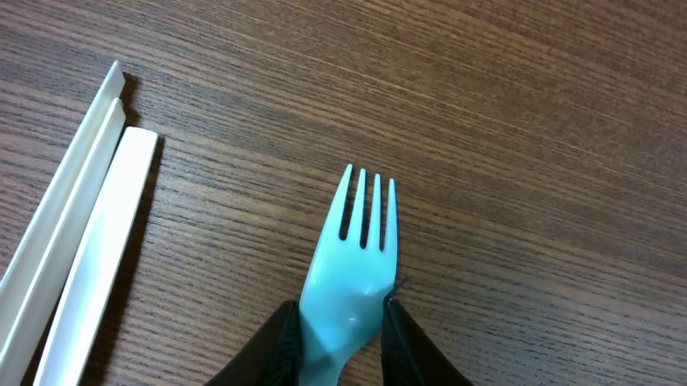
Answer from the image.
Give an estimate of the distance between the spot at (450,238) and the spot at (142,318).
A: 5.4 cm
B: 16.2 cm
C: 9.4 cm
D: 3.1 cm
C
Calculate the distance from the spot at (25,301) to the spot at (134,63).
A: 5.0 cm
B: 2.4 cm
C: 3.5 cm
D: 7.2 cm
D
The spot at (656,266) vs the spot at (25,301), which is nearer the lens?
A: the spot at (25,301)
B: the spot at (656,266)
A
